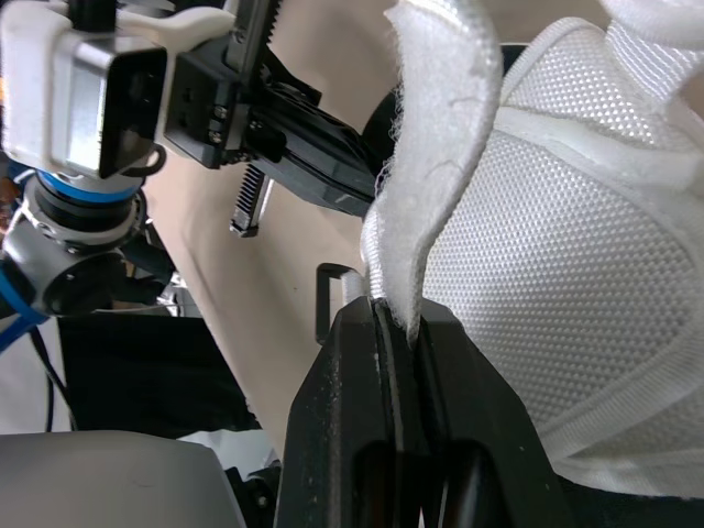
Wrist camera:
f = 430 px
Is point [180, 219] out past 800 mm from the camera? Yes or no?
No
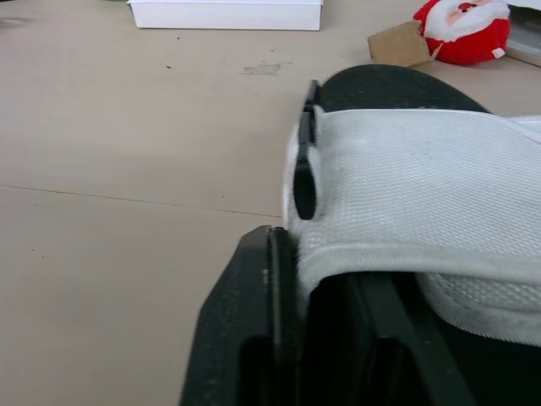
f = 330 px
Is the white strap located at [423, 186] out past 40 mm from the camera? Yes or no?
Yes
